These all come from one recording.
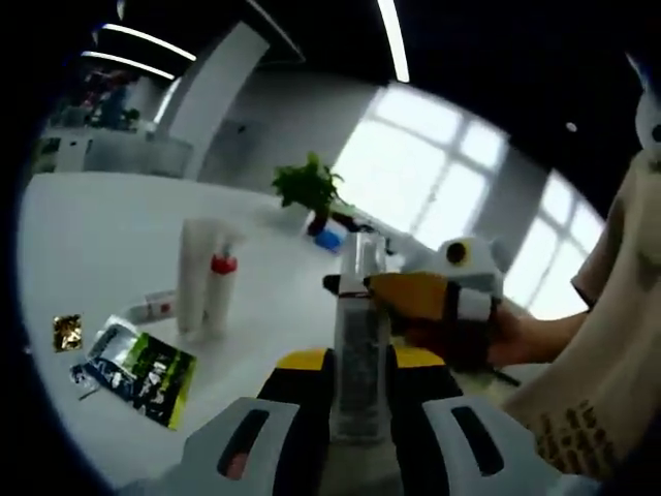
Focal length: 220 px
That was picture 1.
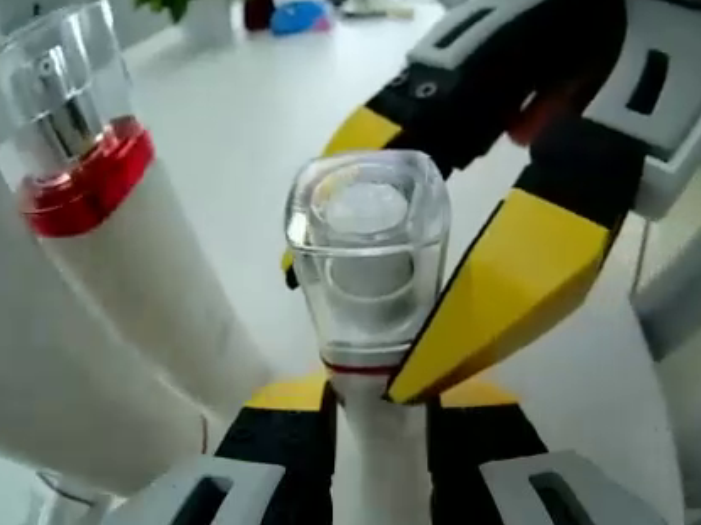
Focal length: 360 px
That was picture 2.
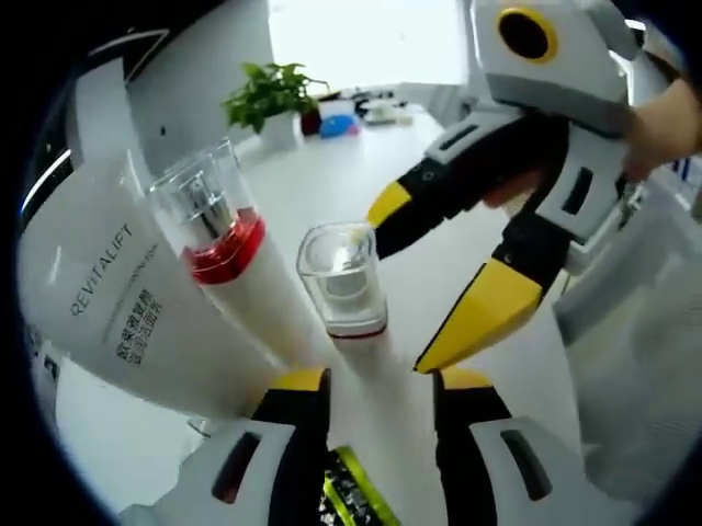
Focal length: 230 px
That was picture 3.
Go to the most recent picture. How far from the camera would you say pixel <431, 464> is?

0.11 m

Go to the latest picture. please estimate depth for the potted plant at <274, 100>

0.56 m

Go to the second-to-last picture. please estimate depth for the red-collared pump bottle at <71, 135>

0.06 m

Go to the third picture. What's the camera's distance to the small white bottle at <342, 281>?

0.08 m

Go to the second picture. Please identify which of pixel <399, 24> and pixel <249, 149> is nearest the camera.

Pixel <249, 149>

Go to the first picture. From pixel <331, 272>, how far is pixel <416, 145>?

1.99 m

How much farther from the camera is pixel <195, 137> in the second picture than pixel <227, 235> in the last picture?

0.27 m

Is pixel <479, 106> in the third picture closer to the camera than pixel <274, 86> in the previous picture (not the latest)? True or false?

True

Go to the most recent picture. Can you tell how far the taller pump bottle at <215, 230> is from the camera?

0.07 m

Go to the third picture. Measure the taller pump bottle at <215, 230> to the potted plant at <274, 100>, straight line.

0.77 m

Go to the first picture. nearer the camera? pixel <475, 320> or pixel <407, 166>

Pixel <475, 320>

